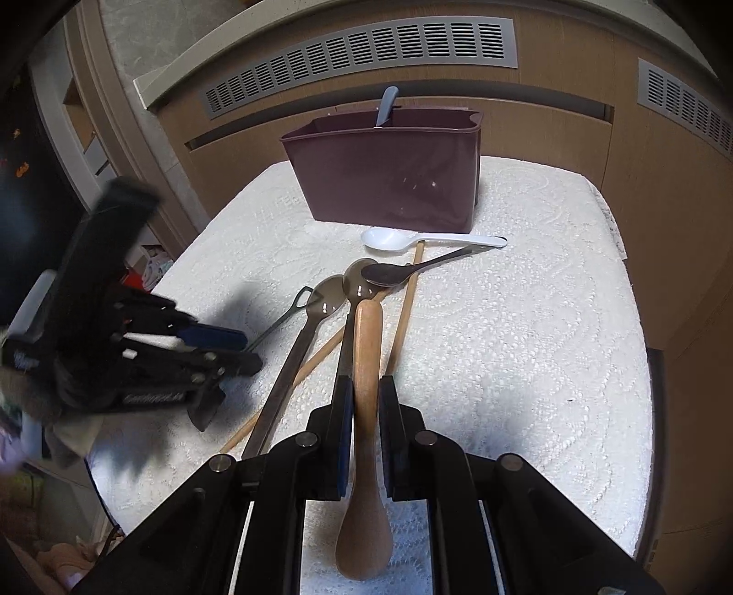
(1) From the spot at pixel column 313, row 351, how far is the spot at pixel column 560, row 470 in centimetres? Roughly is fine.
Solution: 18 centimeters.
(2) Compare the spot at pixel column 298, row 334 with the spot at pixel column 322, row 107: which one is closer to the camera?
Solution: The spot at pixel column 298, row 334.
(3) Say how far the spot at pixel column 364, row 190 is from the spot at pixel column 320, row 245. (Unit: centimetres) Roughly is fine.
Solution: 7 centimeters.
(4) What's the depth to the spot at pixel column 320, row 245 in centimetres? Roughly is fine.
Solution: 27 centimeters.
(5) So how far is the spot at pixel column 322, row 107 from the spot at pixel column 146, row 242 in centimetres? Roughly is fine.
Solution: 173 centimeters.
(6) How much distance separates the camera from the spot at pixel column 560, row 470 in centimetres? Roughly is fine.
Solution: 11 centimeters.
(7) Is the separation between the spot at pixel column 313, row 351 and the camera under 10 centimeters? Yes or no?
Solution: No.
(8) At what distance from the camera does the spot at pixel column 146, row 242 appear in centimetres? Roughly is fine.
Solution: 142 centimeters.
